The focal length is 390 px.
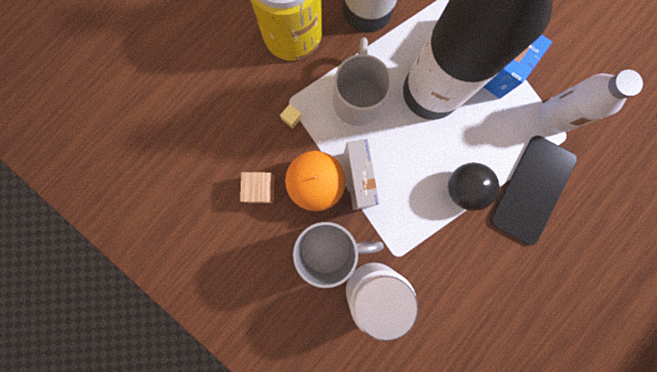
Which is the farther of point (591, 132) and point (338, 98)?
point (591, 132)

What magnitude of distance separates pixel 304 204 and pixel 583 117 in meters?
0.38

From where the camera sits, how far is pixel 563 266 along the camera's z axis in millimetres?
559

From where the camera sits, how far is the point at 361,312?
0.44m

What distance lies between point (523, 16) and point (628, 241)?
1.402 feet

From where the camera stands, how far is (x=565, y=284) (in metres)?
0.56

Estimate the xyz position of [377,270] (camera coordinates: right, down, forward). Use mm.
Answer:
(59, 101, 469)

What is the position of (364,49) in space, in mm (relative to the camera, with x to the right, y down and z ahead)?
(47, -178, 511)

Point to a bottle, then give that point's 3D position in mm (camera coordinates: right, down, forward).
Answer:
(589,101), at (320, -104, 478)

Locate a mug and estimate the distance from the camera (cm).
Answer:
(328, 254), 55.4 cm

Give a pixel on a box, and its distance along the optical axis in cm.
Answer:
(360, 174), 48.9 cm

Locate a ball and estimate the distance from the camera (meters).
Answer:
[473,186], 0.503 meters

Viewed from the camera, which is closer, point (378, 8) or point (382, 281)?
point (382, 281)

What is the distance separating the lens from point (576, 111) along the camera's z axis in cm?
50.2

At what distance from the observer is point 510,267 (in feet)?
1.83

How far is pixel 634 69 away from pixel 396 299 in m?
0.51

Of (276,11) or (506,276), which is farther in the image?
(506,276)

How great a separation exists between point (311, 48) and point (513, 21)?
1.005ft

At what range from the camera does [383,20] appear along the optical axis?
0.56m

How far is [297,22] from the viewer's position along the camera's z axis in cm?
47.4

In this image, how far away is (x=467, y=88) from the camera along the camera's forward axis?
0.44 metres
